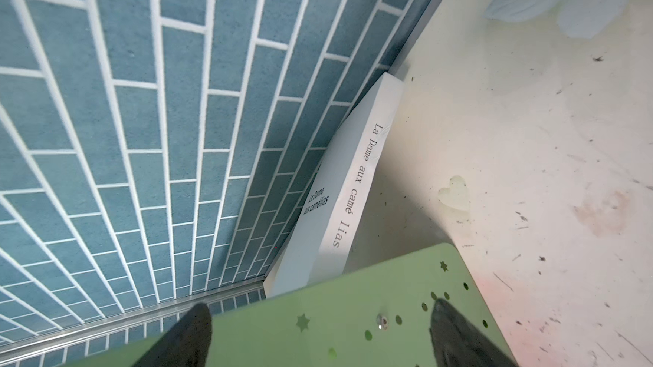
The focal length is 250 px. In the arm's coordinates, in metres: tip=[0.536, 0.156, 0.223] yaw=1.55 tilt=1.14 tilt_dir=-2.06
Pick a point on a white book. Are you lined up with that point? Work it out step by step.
White book: pixel (358, 184)
Going straight down, the gripper lands at: (556, 236)
Offset right in the picture ≈ -0.103 m
Offset up in the picture ≈ 0.032 m
Picture right, in the arm's axes = (cos(yaw), sin(yaw)) = (cos(1.55), sin(1.55)) = (0.021, 1.000)
Picture up, in the arm's axes = (-sin(yaw), cos(yaw)) = (-1.000, 0.021)
Move = offset right × picture right + offset up × picture up = -0.103 × (0.021, 1.000) + 0.032 × (-1.000, 0.021) = (-0.034, -0.102) m
New position = tip + move = (0.536, 0.156) + (-0.034, -0.102) = (0.502, 0.054) m
Distance to move = √((-0.034)² + (-0.102)²) = 0.108 m
Lined up (within 0.02 m)? 0.108 ≥ 0.02, so no
